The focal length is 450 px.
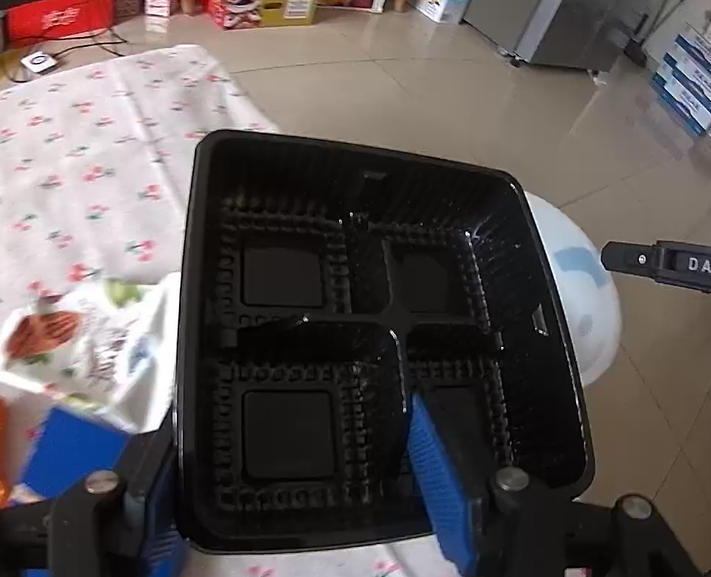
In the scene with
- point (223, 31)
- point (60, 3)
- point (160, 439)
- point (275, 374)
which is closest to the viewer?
point (160, 439)

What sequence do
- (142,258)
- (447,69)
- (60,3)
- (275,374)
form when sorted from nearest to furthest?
(275,374)
(142,258)
(60,3)
(447,69)

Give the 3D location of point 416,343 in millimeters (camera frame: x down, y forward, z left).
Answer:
(16, 127, -17)

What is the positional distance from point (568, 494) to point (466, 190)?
0.103 metres

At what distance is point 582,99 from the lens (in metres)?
1.467

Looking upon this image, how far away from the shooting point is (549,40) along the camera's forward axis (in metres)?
1.300

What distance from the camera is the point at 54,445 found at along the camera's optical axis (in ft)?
0.474

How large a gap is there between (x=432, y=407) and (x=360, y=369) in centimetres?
3.1

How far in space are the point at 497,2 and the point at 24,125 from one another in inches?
62.54

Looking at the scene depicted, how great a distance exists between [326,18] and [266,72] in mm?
427

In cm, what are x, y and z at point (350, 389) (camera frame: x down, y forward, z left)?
(2.9, 12.7, 0.1)

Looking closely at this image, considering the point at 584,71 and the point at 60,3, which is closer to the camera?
the point at 60,3

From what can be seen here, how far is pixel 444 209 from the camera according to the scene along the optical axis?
15.6 centimetres

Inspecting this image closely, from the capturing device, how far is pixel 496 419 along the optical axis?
0.452 feet

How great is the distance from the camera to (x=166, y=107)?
0.967 ft

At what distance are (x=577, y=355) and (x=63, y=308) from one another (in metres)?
0.387

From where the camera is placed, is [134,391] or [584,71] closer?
[134,391]

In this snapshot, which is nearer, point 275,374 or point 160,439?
point 160,439

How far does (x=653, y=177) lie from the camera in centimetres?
131.8

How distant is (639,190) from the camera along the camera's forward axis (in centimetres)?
119.1

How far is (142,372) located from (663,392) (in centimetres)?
95.6

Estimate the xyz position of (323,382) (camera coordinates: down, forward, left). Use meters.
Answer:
(0.026, 0.125, 0.009)

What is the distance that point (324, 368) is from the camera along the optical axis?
0.126m
